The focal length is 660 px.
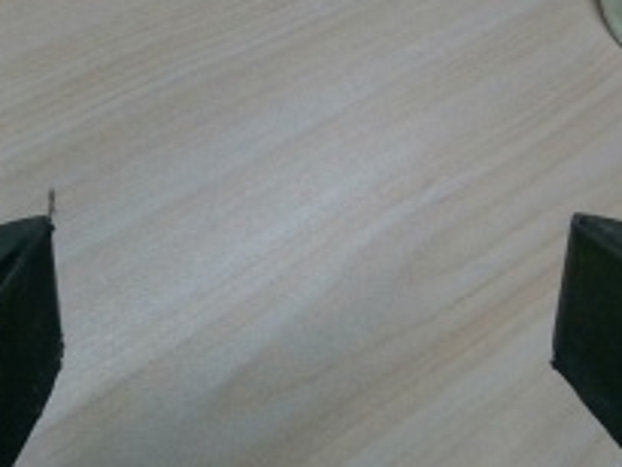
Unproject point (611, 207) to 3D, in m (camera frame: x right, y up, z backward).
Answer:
(0.075, 0.007, -0.171)

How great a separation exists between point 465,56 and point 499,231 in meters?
0.055

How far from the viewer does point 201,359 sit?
13.2 centimetres

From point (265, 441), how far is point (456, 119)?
0.315 feet

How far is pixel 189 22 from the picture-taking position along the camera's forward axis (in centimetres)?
17.2

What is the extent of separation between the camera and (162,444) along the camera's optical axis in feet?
0.405

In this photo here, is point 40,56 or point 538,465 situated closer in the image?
point 538,465

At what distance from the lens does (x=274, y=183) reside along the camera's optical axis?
15.5 centimetres

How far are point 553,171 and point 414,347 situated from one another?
64mm

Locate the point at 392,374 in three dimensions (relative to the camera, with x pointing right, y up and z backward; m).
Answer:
(0.017, -0.029, -0.139)

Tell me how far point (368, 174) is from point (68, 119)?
0.073m

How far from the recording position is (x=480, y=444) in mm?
136

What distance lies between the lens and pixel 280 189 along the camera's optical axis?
0.506 ft

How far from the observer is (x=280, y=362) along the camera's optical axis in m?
0.136

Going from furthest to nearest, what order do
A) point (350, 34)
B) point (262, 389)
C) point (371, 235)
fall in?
1. point (350, 34)
2. point (371, 235)
3. point (262, 389)

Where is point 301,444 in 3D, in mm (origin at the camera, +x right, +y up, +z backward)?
(-2, -40, -129)

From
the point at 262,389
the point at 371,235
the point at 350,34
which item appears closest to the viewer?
the point at 262,389

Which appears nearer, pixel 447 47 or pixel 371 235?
pixel 371 235

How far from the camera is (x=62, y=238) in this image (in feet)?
0.452

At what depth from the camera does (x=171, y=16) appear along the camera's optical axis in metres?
0.172

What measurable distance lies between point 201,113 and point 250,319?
0.178ft

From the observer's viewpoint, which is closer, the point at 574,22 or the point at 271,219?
the point at 271,219
